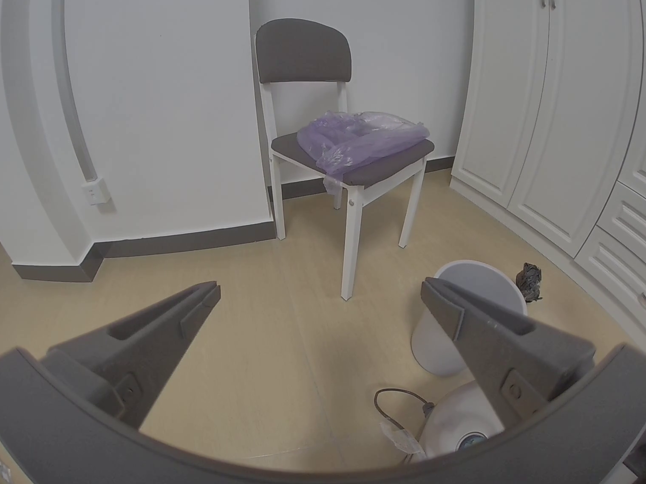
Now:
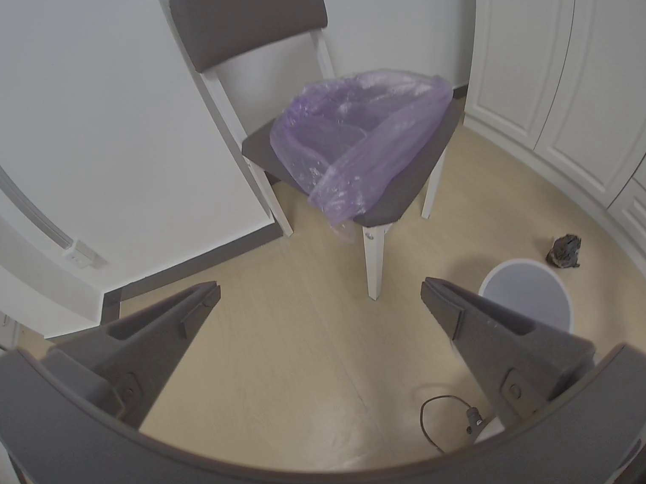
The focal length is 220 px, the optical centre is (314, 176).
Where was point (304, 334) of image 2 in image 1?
[275, 316]
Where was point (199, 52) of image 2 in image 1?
[265, 69]
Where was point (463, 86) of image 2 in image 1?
[453, 156]
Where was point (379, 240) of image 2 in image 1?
[358, 208]
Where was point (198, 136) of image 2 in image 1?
[242, 127]
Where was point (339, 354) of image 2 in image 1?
[303, 339]
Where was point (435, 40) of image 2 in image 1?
[434, 112]
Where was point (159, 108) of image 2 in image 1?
[223, 96]
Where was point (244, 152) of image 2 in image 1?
[272, 146]
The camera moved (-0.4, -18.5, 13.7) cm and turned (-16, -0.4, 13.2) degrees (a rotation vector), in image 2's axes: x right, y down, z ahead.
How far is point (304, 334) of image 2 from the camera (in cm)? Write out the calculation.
In image 1: (275, 316)
Lens distortion: too large to triangulate
Depth ≈ 53.0 cm
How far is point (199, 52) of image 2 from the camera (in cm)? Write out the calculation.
In image 1: (265, 69)
Lens distortion: too large to triangulate
Depth ≈ 34.7 cm
